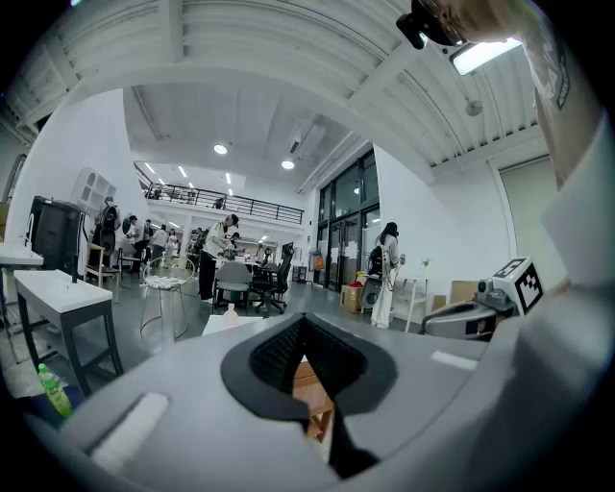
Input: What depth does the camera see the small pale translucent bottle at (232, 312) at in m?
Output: approx. 0.66 m
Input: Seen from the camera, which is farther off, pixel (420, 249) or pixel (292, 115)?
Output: pixel (292, 115)
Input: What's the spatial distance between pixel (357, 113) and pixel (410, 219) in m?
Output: approx. 2.16 m
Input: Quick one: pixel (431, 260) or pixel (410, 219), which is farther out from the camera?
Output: pixel (410, 219)
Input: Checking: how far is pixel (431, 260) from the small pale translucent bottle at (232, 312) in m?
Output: approx. 2.87 m
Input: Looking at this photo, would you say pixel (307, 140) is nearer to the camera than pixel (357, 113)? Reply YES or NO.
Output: NO
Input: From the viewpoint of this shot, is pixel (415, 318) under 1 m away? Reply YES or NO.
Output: NO
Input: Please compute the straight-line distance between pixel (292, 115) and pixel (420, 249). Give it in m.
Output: approx. 5.37 m
